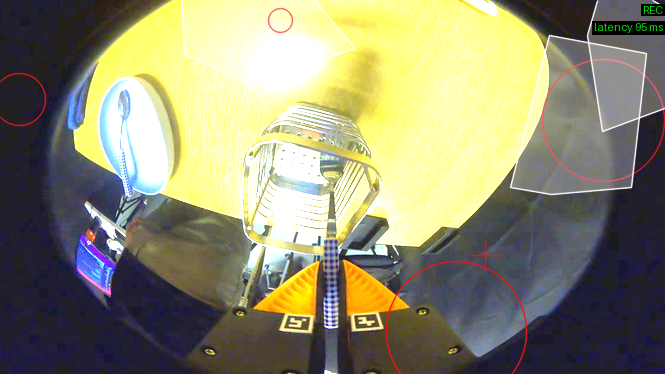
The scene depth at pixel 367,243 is 0.295 meters.
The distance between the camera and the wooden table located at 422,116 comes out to 0.173 meters.
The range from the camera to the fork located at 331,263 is 0.124 meters.
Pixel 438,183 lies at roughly 0.237 meters from the camera.
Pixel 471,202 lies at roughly 0.266 meters from the camera.
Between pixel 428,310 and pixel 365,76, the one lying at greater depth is pixel 365,76.
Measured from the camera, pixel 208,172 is 0.221 meters away.
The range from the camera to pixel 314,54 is 0.134 meters.
